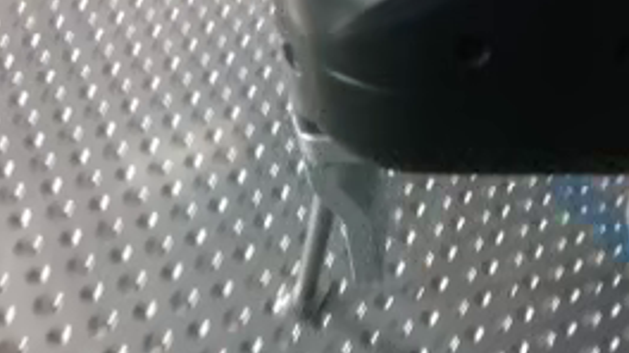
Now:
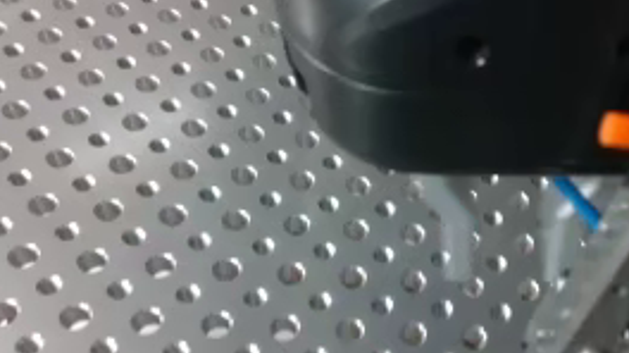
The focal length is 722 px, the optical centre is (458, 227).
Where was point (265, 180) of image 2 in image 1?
[248, 84]
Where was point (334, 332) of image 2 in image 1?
[256, 170]
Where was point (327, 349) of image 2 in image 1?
[247, 176]
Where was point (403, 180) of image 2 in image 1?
hidden
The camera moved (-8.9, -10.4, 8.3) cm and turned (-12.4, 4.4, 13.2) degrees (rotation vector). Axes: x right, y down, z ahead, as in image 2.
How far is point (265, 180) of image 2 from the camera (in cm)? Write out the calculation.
In image 1: (248, 84)
Lens distortion: small
Corrected for the turn = (248, 84) rotated by (12.4, -4.4, -13.2) degrees = (122, -28)
Shift in y = -28 - 180 = -208 px
Pixels from centre = -28 - 227 = -255 px
Depth = (focal length · move down - pixels from centre · move ahead) / shift = (722 · (-10.4) - (-255) · 8.3) / (-208) = (-7508.8 - (-2116.5)) / (-208) = -5392.3 / (-208) = 25.9 cm
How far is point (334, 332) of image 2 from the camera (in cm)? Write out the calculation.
In image 1: (256, 170)
Lens distortion: small
Corrected for the turn = (256, 170) rotated by (12.4, -4.4, -13.2) degrees = (160, 64)
Shift in y = 64 - 332 = -268 px
Pixels from centre = 64 - 227 = -163 px
Depth = (focal length · move down - pixels from centre · move ahead) / shift = (722 · (-10.4) - (-163) · 8.3) / (-268) = (-7508.8 - (-1352.9)) / (-268) = -6155.9 / (-268) = 23.0 cm
